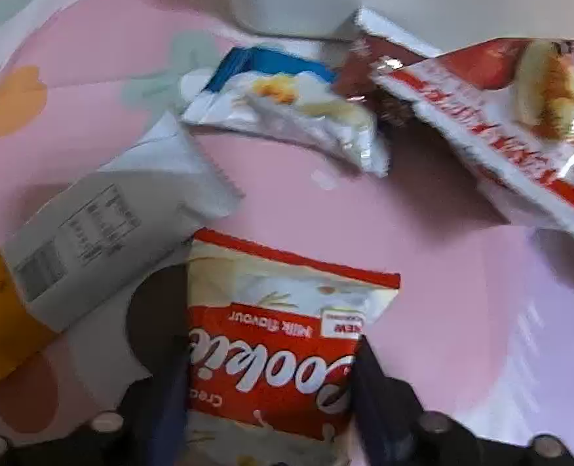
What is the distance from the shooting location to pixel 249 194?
0.148m

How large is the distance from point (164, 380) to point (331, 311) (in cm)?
4.9

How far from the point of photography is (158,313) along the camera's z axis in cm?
13.1

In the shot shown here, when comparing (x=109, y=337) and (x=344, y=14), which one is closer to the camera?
(x=109, y=337)

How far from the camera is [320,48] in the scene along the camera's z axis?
0.580 ft

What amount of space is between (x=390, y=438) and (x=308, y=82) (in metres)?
0.118

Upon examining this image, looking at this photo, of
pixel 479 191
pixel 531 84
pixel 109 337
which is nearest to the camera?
pixel 531 84

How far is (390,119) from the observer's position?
139 millimetres

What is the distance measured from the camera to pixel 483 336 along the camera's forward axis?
0.422 feet

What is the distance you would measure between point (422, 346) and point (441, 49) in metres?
0.137

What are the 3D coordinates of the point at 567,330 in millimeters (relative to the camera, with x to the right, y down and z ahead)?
(113, 38, 129)

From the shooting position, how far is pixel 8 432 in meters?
0.111

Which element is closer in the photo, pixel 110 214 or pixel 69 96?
pixel 110 214

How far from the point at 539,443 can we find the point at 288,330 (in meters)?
0.073

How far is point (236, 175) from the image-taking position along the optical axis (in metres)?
0.151

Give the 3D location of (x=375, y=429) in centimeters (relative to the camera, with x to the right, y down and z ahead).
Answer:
(2.1, 4.4, 8.2)

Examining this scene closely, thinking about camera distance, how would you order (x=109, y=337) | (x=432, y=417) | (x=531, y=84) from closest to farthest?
(x=432, y=417) → (x=531, y=84) → (x=109, y=337)

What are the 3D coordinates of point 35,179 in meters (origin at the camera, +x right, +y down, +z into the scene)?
(-0.110, -0.025, 0.151)

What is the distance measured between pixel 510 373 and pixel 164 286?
12.9 cm

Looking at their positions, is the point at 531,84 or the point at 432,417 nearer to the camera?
the point at 432,417

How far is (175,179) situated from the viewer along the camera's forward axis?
0.133 m

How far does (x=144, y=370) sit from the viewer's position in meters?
0.123

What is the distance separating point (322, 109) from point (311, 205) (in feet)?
0.115
